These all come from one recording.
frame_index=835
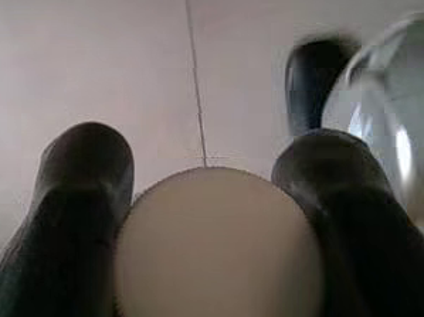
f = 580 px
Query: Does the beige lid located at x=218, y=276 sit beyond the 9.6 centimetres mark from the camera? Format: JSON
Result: {"value": false}
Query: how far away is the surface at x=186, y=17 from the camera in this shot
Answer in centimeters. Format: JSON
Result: {"value_cm": 61.6}
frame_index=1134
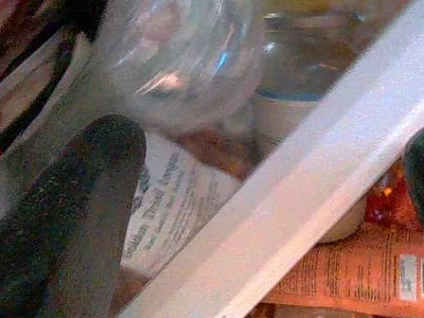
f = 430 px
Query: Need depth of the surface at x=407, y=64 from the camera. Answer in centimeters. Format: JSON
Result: {"value_cm": 10.9}
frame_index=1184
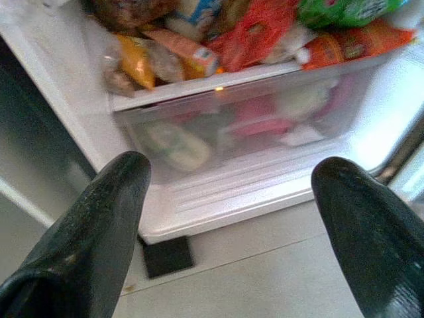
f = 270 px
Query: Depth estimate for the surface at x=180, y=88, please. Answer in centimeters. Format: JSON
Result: {"value_cm": 47.3}
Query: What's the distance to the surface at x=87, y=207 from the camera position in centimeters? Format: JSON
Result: {"value_cm": 6.5}
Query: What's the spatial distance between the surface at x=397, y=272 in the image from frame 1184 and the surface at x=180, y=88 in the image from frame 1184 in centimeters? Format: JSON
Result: {"value_cm": 45.0}
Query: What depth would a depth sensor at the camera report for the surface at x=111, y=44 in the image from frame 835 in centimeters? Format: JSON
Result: {"value_cm": 62.6}
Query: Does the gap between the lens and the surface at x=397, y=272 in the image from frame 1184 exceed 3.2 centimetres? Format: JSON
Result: {"value": true}
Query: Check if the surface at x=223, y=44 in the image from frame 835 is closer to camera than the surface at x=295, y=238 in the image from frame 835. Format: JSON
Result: {"value": false}
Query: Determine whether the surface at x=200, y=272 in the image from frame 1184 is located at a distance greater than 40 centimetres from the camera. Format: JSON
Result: {"value": true}
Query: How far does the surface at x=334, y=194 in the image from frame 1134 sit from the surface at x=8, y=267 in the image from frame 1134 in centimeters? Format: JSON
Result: {"value_cm": 7.8}
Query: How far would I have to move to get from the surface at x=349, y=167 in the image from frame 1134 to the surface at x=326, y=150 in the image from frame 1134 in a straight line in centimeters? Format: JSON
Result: {"value_cm": 0.8}
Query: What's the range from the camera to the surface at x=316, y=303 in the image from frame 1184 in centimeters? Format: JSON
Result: {"value_cm": 59.3}
